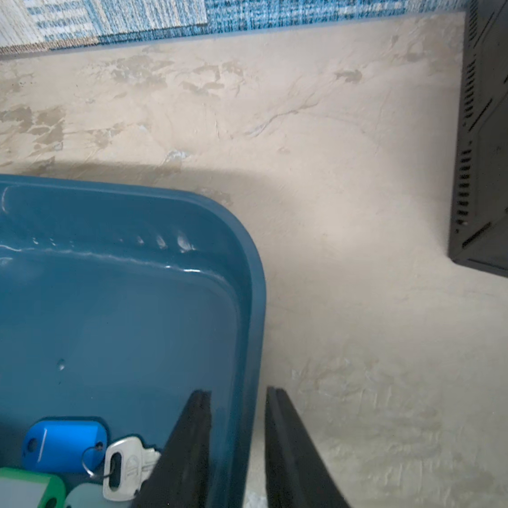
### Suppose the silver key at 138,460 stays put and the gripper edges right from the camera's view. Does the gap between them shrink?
No.

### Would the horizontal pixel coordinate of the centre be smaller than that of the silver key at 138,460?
No.

